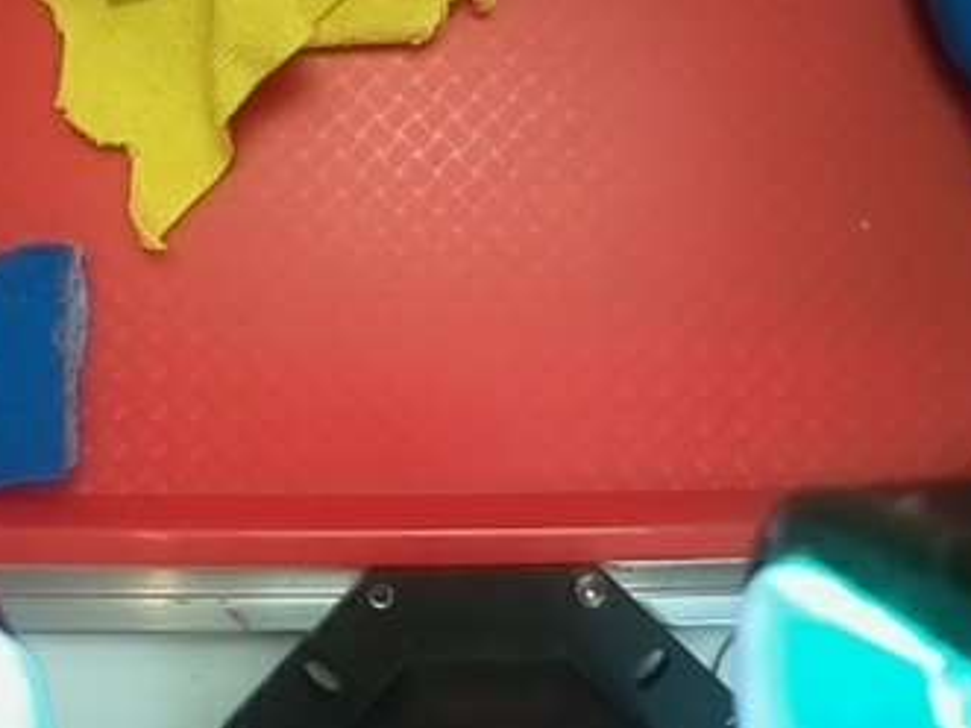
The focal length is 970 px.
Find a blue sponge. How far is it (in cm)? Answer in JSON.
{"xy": [30, 368], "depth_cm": 29.4}
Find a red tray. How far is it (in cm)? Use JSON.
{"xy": [684, 312], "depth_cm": 31.1}
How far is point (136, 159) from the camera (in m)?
0.31
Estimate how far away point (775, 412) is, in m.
0.31
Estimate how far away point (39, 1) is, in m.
0.32
